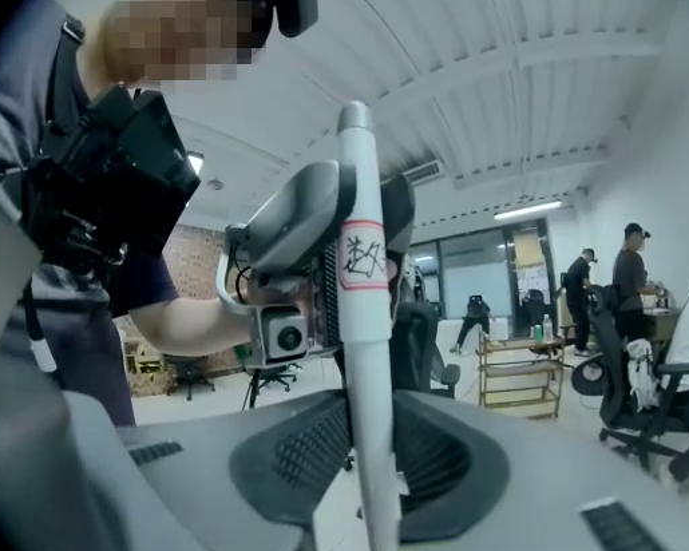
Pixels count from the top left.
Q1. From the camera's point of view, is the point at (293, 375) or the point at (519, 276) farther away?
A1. My answer is the point at (519, 276).

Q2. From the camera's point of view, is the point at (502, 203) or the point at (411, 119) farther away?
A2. My answer is the point at (502, 203).

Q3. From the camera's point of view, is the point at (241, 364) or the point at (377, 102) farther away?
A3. My answer is the point at (241, 364).

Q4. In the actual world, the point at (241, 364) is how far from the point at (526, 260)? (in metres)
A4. My estimate is 5.84m.

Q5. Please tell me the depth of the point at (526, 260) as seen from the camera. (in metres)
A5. 3.17m from the camera.

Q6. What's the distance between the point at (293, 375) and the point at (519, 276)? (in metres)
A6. 4.69m or so.

